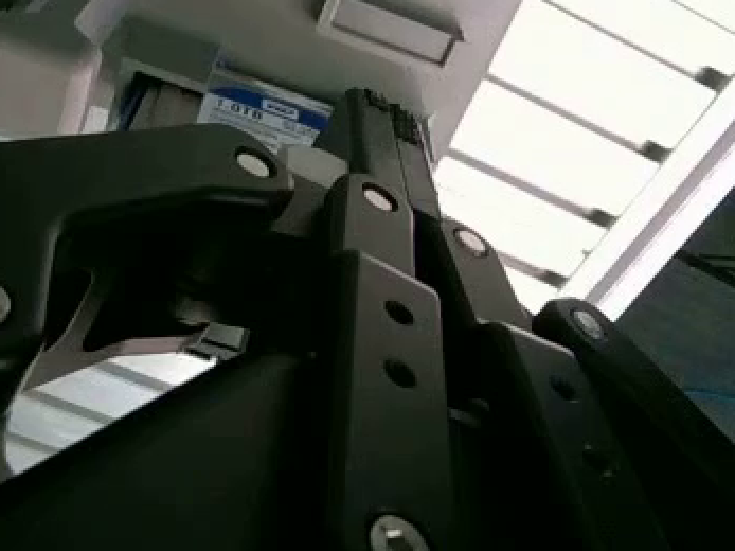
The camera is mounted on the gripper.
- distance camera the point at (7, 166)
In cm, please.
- Approximately 9.0 cm
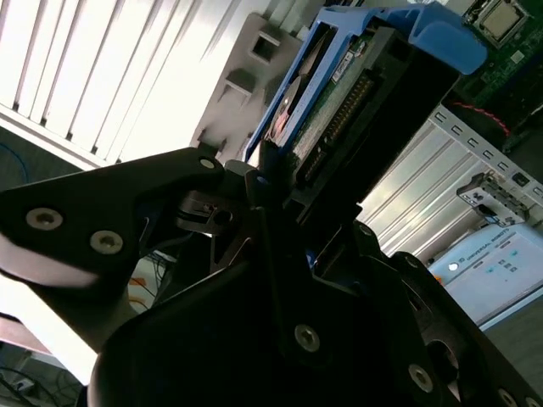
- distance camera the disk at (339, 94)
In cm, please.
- Approximately 11.7 cm
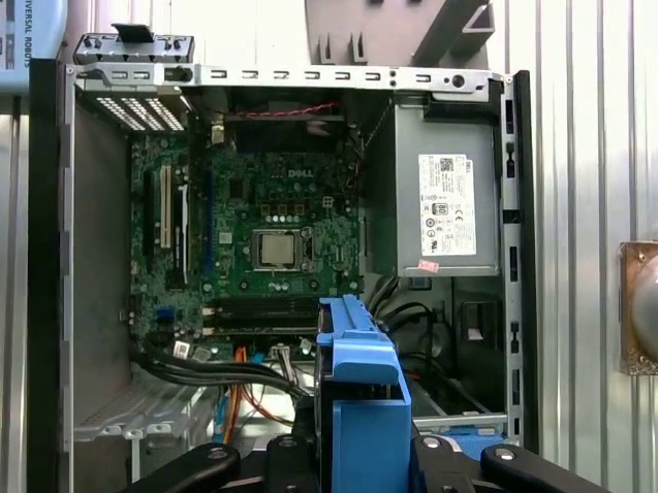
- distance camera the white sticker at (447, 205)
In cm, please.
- Approximately 31.2 cm
